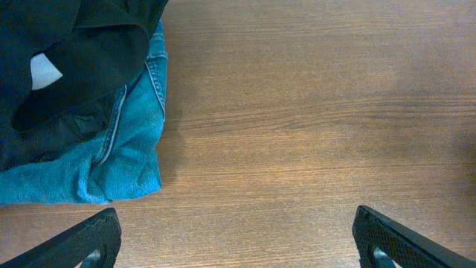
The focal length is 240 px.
To aim the arm at the black garment at (91, 33), jog it 14.8 centimeters left and 5.7 centimeters up.
The along-axis distance from the fingertips to the black garment at (91, 33) works out to 19.1 centimeters.
